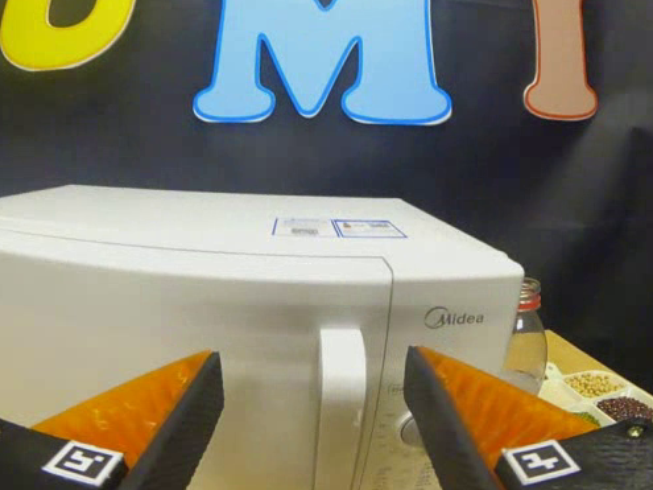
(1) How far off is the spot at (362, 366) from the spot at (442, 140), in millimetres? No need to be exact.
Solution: 433 millimetres
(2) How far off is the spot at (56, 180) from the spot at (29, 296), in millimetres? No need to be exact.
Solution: 445 millimetres
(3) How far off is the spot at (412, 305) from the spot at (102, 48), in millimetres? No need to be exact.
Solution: 583 millimetres
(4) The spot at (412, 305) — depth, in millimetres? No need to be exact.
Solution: 201 millimetres
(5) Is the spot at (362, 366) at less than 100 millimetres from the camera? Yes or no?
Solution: no
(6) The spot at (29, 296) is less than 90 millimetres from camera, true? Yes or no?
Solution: no
